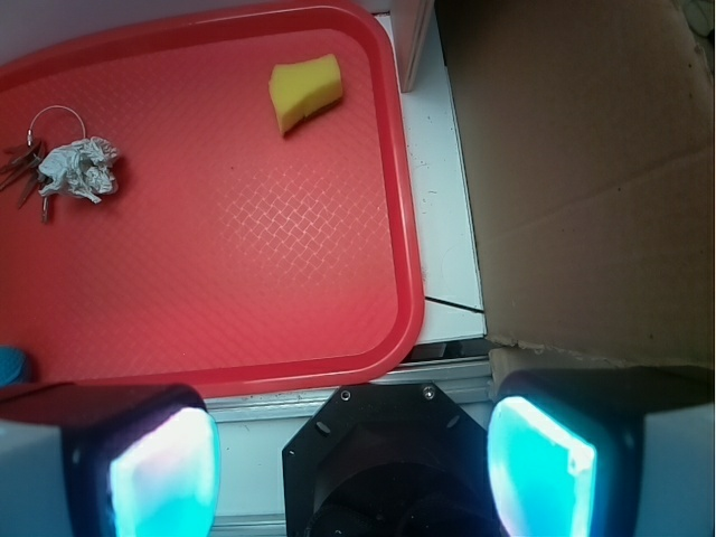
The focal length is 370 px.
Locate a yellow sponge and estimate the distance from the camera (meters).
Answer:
(303, 93), 0.265 meters

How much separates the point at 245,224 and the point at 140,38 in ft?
0.608

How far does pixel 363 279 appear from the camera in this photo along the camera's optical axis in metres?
0.287

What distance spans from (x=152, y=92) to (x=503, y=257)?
309mm

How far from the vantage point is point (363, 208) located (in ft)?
0.954

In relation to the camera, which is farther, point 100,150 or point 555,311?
point 100,150

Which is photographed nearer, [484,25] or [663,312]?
[663,312]

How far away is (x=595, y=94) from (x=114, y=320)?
340mm

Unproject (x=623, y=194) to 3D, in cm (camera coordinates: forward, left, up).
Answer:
(13.5, -11.0, 3.1)

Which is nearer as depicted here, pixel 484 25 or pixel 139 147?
pixel 484 25

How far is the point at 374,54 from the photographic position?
0.949 ft

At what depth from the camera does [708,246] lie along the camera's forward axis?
10.1cm

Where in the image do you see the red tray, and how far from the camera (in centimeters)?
(392, 280), 28.7 centimeters

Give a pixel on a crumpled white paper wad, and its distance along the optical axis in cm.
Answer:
[79, 169], 27.6 cm

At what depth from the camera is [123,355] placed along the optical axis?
0.286 meters

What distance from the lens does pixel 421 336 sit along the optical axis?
0.937ft

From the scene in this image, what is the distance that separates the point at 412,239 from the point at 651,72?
0.591 ft

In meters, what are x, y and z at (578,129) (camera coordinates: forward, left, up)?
(0.156, -0.106, 0.064)

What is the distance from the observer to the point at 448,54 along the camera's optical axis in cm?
29.4

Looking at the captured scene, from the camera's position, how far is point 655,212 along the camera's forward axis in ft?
0.398
